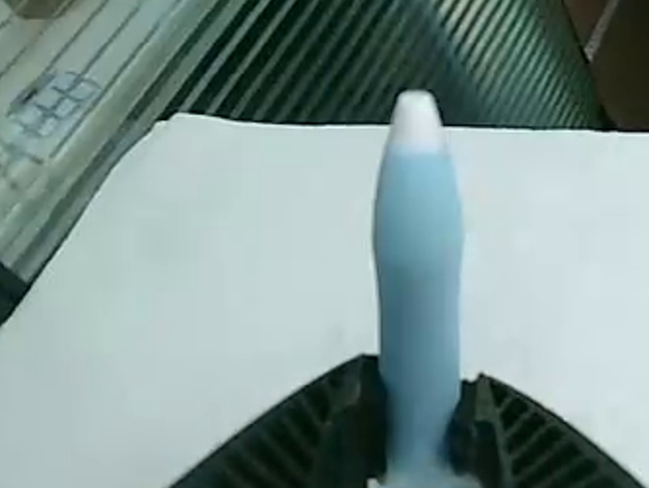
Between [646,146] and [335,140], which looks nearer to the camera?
[646,146]

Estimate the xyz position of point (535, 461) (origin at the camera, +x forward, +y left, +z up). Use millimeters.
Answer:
(112, -27, -29)

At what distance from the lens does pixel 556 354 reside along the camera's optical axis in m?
0.429

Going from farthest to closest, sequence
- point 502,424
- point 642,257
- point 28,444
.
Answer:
1. point 28,444
2. point 642,257
3. point 502,424

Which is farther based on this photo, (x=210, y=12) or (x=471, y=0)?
(x=471, y=0)

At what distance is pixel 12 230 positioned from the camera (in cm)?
70.5

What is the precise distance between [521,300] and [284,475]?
37.0 cm

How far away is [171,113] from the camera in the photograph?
31.36 inches

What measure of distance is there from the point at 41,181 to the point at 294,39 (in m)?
0.293

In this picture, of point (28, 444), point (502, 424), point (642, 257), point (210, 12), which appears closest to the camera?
point (502, 424)

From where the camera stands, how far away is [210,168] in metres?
0.691

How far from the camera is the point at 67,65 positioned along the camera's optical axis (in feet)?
2.378

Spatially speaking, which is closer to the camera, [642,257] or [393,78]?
[642,257]

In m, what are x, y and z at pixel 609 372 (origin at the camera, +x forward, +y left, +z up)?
(0.407, -0.137, -0.062)

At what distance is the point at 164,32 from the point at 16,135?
0.516ft

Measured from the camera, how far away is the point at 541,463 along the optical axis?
110 millimetres

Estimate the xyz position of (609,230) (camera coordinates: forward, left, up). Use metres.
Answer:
(0.462, -0.155, 0.008)

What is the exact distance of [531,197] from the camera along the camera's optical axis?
508 millimetres

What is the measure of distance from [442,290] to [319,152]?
51.5cm

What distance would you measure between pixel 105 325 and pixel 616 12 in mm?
962

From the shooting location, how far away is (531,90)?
3.828ft

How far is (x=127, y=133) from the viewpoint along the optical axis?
2.527 feet

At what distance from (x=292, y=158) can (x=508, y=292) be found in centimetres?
23.5
